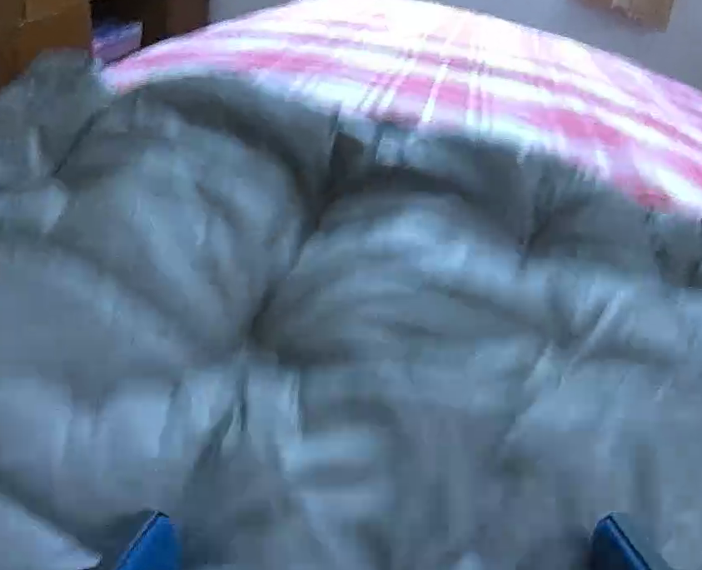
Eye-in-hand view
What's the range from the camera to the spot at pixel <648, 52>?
Looks like 159.5 centimetres.
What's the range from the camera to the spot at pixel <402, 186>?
Looks like 19.8 centimetres.
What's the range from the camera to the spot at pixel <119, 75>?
Looks like 44.4 centimetres.
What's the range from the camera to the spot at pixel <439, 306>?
Looks like 15.2 centimetres.
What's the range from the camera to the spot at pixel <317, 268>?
Looks like 16.7 centimetres.
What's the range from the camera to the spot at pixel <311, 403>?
Looks like 12.4 centimetres.
